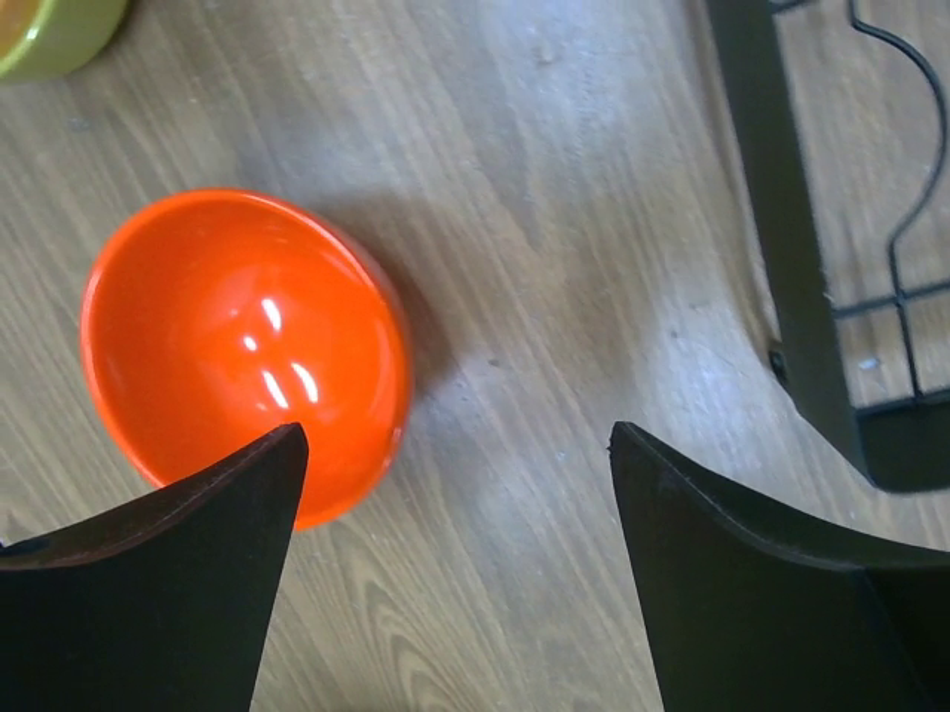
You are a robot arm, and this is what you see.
Input: Robot, is the lime green bowl near (64,33) under 5 in from your finger tips?
(A) No (B) Yes
Output: (A)
Input: left/right distance from the fingertips to the red-orange bowl near (235,319)
(A) right by 3.4 in (B) left by 3.4 in
Output: (B)
Input: How far in front of the tool tip does the red-orange bowl near (235,319) sit along the tool axis, ignoring sideways offset?
(A) 5.1 in (B) 3.0 in
Output: (B)
